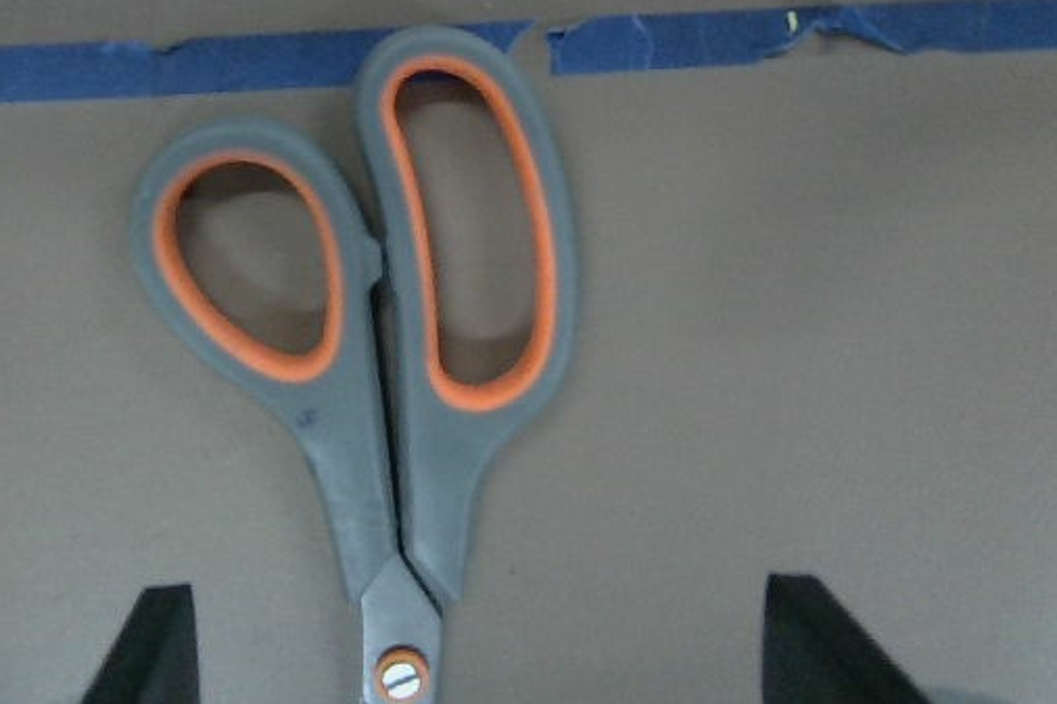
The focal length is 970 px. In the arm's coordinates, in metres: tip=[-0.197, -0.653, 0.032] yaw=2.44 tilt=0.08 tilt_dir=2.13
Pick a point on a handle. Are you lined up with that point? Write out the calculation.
Handle: pixel (454, 423)
Going straight down, the gripper lands at: (456, 553)
Gap right in the picture ≈ -0.001 m
Gap up in the picture ≈ 0.026 m
Picture right, in the arm's axes = (cos(yaw), sin(yaw)) = (cos(2.44), sin(2.44)) = (-0.764, 0.645)
Picture up, in the arm's axes = (-sin(yaw), cos(yaw)) = (-0.645, -0.764)
Move = gap right × picture right + gap up × picture up = -0.001 × (-0.764, 0.645) + 0.026 × (-0.645, -0.764) = (-0.016, -0.021) m
Goal = tip + move = (-0.197, -0.653) + (-0.016, -0.021) = (-0.213, -0.674) m
Length of the move = √((-0.016)² + (-0.021)²) = 0.026 m
Lined up (within 0.02 m)? 0.026 ≥ 0.02, so no
